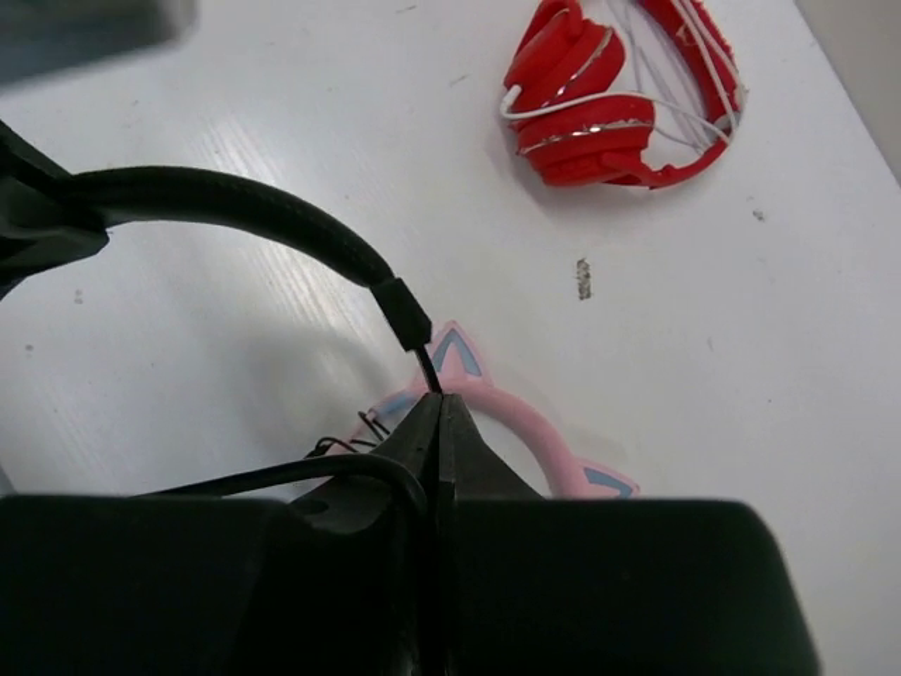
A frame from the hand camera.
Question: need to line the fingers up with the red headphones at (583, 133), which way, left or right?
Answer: right

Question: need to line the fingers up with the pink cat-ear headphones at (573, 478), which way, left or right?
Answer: right

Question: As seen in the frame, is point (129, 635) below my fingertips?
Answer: yes

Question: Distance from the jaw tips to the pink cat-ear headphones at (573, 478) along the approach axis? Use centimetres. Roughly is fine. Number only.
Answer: 8

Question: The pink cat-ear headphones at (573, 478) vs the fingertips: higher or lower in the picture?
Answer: lower

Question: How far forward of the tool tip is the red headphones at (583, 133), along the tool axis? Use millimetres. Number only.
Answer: 238

